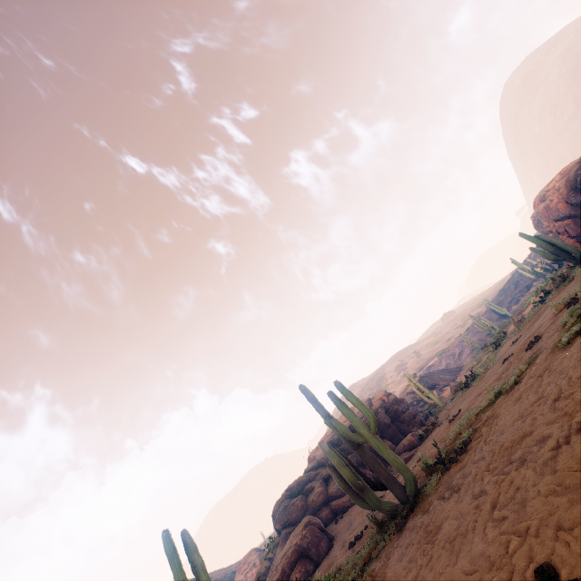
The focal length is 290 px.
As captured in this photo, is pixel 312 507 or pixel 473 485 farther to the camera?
pixel 312 507

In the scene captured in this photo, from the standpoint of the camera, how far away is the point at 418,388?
22781mm

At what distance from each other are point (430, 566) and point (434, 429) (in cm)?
1278

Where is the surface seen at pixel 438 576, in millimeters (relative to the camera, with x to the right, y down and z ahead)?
(1574, 3046, 3100)

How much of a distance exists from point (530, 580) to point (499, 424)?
14.0 ft

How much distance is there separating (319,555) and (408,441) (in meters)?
6.54

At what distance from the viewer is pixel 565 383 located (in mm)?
4172

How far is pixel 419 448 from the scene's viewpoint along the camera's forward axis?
13641mm

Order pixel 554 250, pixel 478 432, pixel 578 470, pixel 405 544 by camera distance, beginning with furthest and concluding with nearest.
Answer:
pixel 554 250 → pixel 478 432 → pixel 405 544 → pixel 578 470

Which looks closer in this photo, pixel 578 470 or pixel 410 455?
pixel 578 470

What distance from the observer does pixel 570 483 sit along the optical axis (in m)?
2.41

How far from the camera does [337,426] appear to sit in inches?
306

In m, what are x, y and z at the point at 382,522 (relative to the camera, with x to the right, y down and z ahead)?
(2.28, 5.74, 7.18)

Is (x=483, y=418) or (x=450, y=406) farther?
(x=450, y=406)

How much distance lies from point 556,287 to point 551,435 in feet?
46.7

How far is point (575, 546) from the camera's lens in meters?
1.86

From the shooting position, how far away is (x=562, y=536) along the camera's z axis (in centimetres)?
200

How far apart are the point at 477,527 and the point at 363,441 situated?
14.4 feet

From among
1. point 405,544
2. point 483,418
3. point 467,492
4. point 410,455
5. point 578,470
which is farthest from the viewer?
point 410,455

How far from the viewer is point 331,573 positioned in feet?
26.0

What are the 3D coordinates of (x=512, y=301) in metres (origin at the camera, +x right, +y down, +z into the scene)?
(43.50, 2.22, 56.94)

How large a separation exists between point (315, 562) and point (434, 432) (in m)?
7.33

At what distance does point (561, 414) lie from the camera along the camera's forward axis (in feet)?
11.8
